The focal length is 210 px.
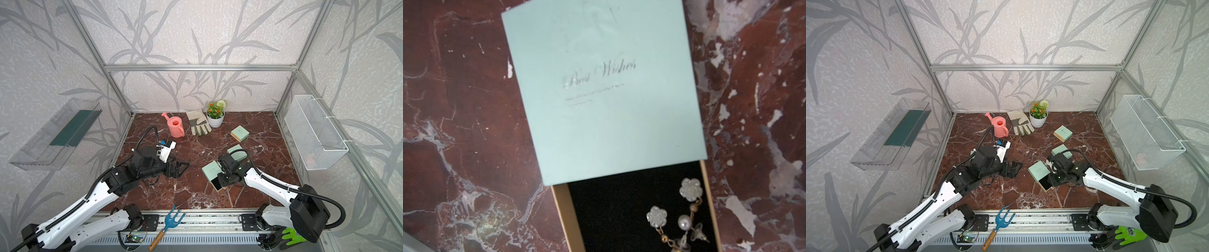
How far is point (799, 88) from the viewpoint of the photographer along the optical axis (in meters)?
0.105

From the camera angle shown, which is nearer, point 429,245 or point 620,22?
point 620,22

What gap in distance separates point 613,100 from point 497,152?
123 millimetres

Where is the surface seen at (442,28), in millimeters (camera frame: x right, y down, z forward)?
(-127, -71, 195)

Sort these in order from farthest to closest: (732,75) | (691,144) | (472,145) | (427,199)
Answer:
(427,199) → (472,145) → (732,75) → (691,144)

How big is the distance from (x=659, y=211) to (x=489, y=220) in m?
0.156

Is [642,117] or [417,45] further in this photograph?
[417,45]

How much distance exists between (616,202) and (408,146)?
0.211m

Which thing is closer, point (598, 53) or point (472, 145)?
point (598, 53)

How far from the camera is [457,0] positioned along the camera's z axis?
0.188 m

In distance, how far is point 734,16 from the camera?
0.116m

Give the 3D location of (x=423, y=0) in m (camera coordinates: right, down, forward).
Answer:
(-0.142, -0.092, 0.200)

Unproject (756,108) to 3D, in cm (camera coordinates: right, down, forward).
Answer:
(9.1, -1.0, 11.3)

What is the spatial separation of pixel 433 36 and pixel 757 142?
0.841ft

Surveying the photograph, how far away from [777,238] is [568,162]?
0.136 metres

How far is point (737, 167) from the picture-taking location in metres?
0.118

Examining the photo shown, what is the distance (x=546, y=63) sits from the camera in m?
0.120

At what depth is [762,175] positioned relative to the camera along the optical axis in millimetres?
113

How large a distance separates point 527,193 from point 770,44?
0.194 metres

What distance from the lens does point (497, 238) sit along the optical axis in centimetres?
19.0

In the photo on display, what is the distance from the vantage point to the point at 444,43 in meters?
0.195

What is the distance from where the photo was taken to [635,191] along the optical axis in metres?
0.120

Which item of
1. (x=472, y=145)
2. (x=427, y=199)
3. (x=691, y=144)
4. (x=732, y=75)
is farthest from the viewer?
(x=427, y=199)
